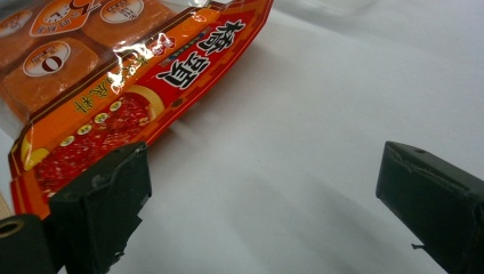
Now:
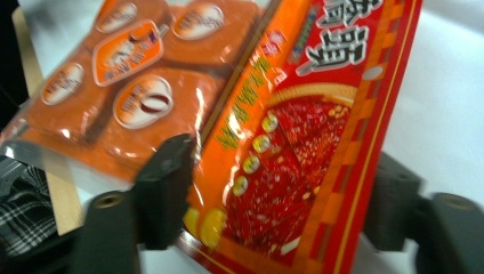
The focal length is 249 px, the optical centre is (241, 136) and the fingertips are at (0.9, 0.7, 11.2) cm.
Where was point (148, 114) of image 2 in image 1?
[43, 69]
